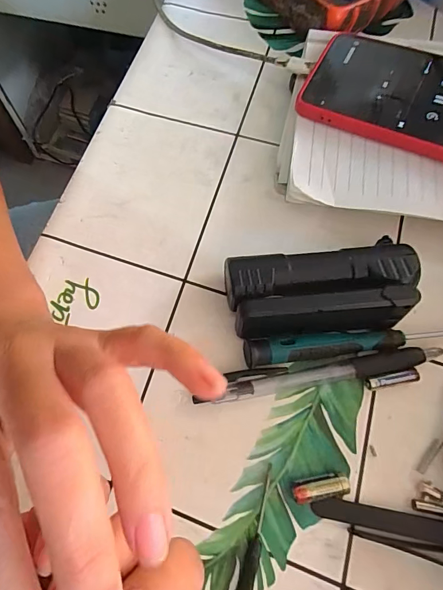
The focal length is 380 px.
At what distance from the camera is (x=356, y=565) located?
8.33 inches

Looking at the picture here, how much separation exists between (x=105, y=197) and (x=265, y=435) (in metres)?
0.181

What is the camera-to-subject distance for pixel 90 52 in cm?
86.0

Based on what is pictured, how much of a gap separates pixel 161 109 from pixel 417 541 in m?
0.300

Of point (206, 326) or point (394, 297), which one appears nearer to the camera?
point (394, 297)

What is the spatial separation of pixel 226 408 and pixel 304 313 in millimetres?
68

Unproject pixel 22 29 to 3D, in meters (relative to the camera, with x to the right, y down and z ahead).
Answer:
(-0.498, -0.668, 0.825)

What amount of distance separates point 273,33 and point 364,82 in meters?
0.114

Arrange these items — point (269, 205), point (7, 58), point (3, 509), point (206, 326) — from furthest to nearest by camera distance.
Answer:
1. point (7, 58)
2. point (269, 205)
3. point (206, 326)
4. point (3, 509)

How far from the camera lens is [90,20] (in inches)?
23.28

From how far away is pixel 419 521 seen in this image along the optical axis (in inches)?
8.52

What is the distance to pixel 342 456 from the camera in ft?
0.741

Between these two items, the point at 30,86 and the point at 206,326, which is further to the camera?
the point at 30,86

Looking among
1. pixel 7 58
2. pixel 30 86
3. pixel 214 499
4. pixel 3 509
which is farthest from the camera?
pixel 30 86

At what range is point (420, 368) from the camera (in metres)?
0.237

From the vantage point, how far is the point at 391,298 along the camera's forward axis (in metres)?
0.214

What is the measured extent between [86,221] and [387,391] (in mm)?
209

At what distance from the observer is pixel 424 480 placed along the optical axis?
0.225 metres

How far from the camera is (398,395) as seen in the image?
23.5 centimetres

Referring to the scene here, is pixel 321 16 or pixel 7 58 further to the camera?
pixel 7 58

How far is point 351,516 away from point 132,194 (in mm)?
224

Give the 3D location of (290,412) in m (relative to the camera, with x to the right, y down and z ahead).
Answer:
(0.034, 0.063, 0.228)

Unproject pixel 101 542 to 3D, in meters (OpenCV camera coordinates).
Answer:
(-0.029, 0.057, 0.092)
